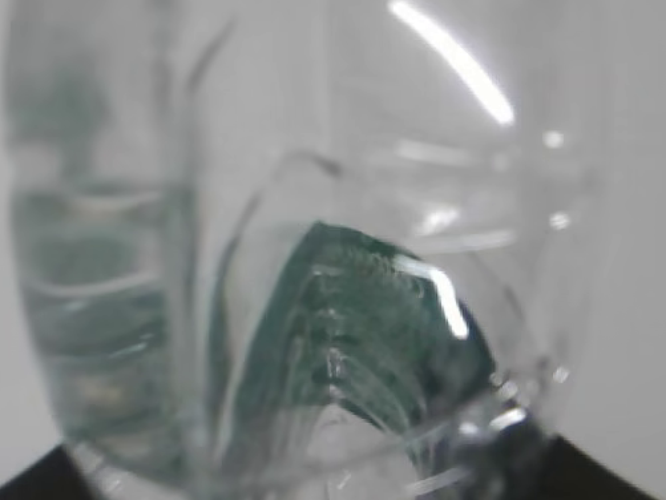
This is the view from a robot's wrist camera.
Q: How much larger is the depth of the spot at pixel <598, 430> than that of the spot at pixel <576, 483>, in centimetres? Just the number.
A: 26.7
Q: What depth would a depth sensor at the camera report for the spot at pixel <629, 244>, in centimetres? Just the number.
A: 34.1
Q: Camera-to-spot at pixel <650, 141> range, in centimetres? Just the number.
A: 34.1
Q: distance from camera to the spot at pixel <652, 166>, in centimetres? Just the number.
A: 34.1
